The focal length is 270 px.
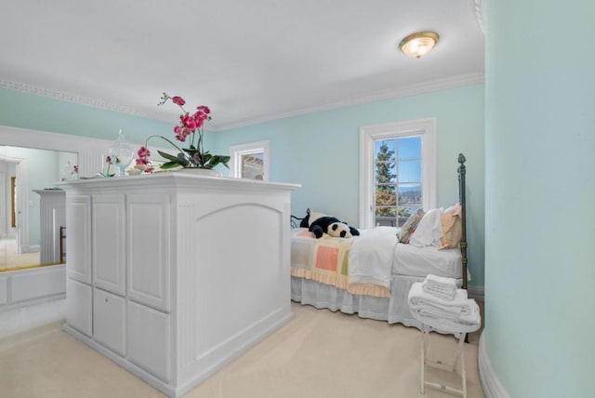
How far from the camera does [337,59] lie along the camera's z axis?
9.04ft

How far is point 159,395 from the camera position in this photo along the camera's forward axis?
1562 millimetres

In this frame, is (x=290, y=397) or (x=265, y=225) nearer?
(x=290, y=397)

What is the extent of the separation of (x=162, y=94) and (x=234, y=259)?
2.79m

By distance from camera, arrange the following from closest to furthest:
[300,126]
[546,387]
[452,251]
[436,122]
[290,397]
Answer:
[546,387], [290,397], [452,251], [436,122], [300,126]

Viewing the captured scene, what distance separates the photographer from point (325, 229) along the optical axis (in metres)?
3.37

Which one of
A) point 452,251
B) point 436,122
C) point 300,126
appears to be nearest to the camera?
point 452,251

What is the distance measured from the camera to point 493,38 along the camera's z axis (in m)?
1.55

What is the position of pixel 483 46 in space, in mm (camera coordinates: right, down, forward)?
(1753, -1429, 2555)

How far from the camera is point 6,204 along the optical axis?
10.1 feet

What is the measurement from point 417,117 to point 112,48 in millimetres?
3406

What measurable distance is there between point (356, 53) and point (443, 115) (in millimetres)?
1454

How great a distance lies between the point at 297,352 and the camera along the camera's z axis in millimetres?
2018

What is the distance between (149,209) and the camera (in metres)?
1.68

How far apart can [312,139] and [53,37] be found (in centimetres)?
308

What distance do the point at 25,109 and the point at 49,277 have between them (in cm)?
205

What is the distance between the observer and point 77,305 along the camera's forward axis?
87.7 inches

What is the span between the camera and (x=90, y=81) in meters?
3.21

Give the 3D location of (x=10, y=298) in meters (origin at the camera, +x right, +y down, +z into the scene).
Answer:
(-3.17, 1.10, 3.00)

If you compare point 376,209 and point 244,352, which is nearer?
point 244,352

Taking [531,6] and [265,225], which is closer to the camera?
[531,6]

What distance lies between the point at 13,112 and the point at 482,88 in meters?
5.48

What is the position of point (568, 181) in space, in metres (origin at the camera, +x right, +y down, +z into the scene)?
(0.85, -0.05, 0.85)
